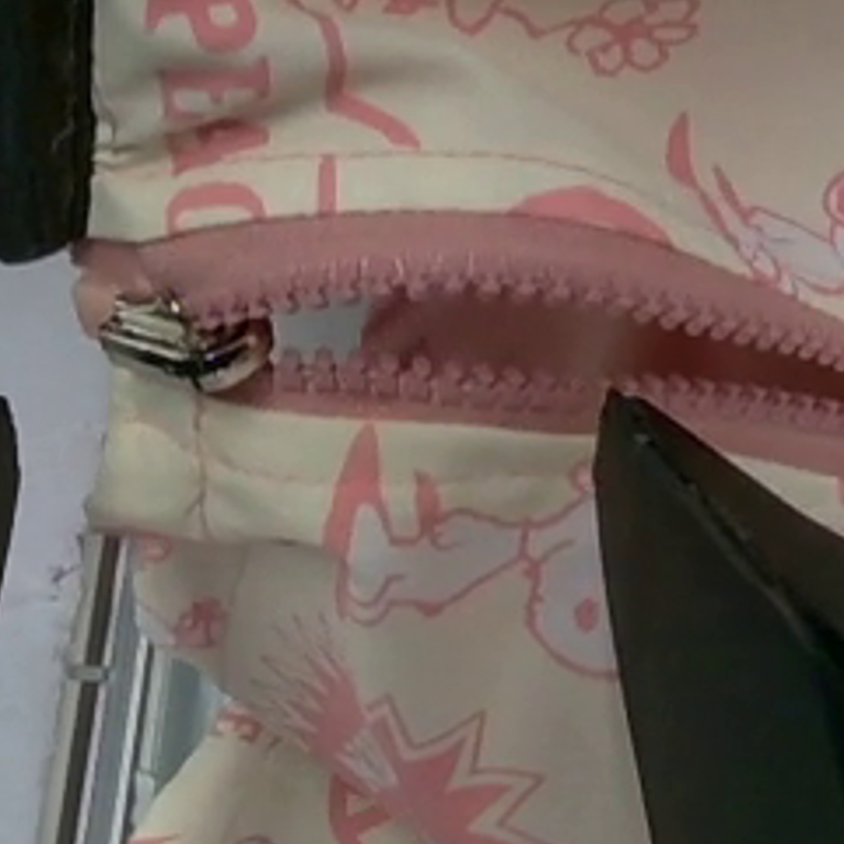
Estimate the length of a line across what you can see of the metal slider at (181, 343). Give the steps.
True size ~ 1.9 cm
Opposite edges: (101, 325), (268, 364)
Size in the image = sqrt((268 - 101)**2 + (364 - 325)**2) = 171 px
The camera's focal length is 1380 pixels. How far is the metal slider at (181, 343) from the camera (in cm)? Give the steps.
Depth = focal length * true size / size in the image = 1380 * 1.9 / 171 = 15.3 cm
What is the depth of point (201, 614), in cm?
17.7
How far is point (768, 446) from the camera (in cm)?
15.7
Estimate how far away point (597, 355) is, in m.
0.15
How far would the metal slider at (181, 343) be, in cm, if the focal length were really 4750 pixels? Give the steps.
Depth = focal length * true size / size in the image = 4750 * 1.9 / 171 = 52.8 cm
